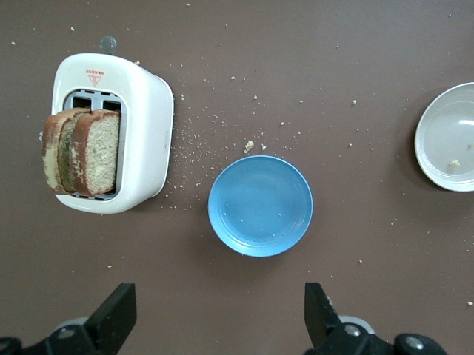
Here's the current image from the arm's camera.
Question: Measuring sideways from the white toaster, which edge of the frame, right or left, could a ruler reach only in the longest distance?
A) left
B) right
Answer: B

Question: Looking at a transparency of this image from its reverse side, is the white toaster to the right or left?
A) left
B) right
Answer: B

